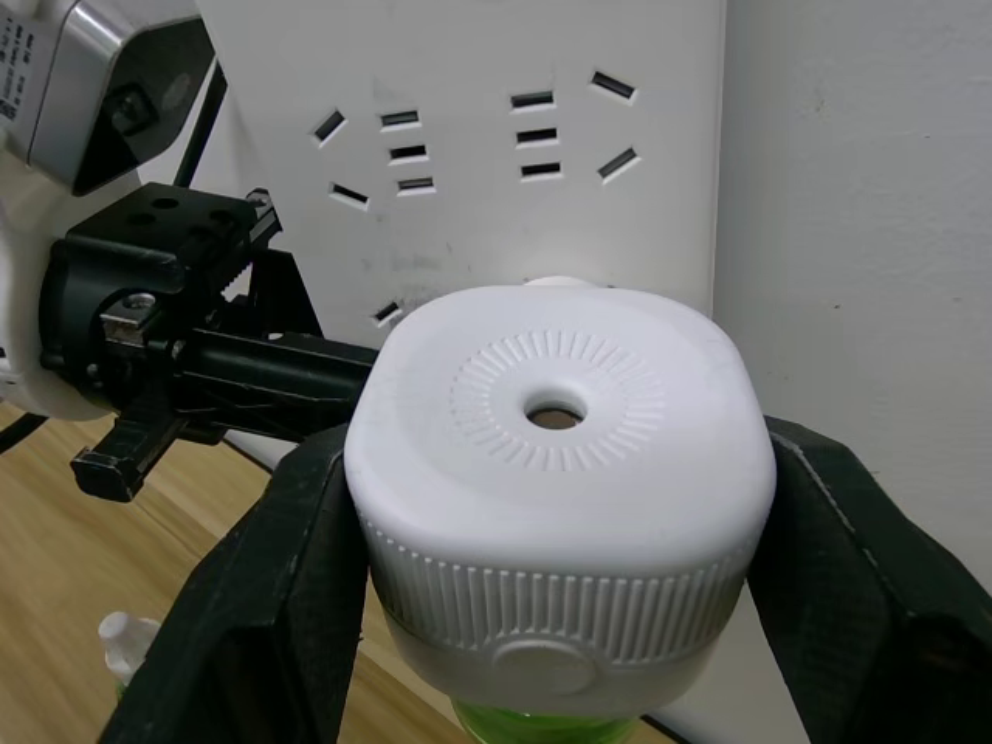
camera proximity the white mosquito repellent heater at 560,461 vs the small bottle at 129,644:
the white mosquito repellent heater
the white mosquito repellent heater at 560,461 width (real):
0.050 m
